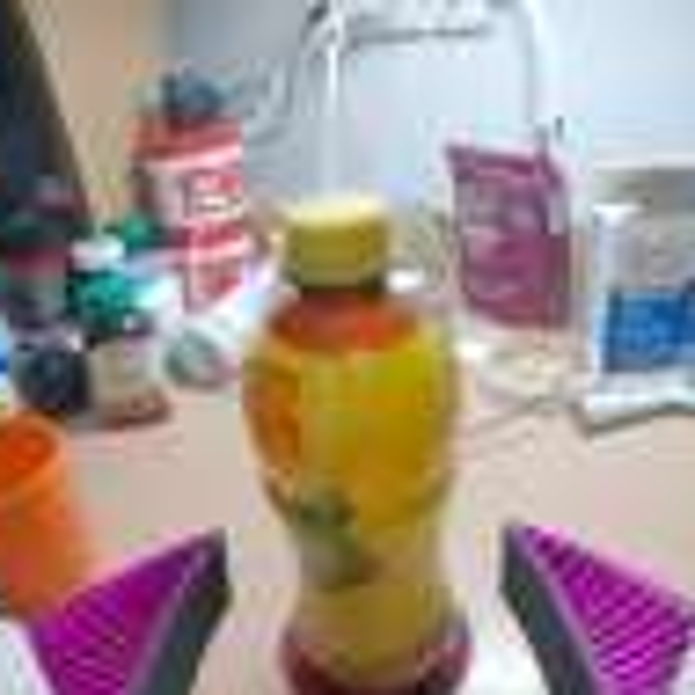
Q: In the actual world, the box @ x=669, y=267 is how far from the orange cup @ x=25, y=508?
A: Just about 44.1 centimetres.
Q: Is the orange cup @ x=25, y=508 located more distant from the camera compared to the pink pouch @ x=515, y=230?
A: No
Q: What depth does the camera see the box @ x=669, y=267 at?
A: It's about 42.9 centimetres away.
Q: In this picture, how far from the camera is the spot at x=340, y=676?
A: About 23.3 centimetres.
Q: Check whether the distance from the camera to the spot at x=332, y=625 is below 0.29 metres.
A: Yes
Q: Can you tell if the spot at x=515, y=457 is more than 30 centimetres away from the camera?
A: Yes
